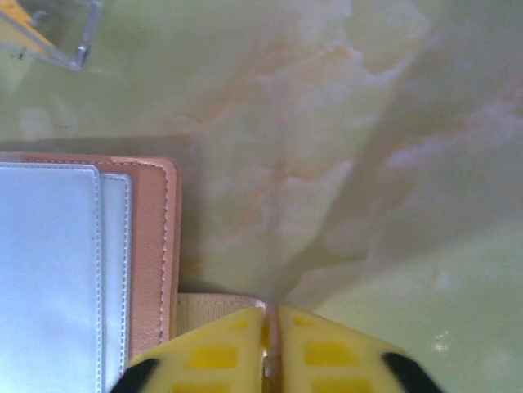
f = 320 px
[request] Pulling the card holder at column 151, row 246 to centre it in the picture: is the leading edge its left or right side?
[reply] right
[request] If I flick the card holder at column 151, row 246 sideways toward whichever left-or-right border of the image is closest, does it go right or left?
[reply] left
